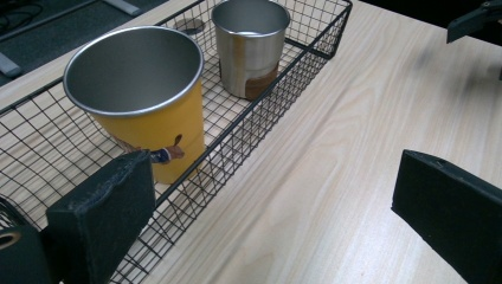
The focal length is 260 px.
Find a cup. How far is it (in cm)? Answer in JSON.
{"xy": [132, 79], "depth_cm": 20.8}
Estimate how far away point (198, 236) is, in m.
0.21
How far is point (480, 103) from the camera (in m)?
0.31
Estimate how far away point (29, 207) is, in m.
0.22
